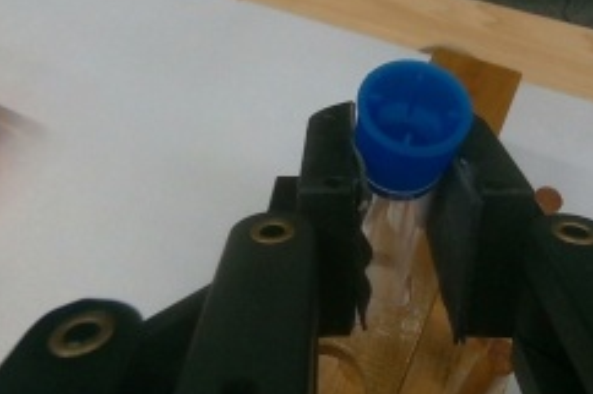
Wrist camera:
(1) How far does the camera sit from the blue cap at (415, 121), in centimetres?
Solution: 9.7 cm
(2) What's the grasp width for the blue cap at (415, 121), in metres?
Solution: 0.018 m
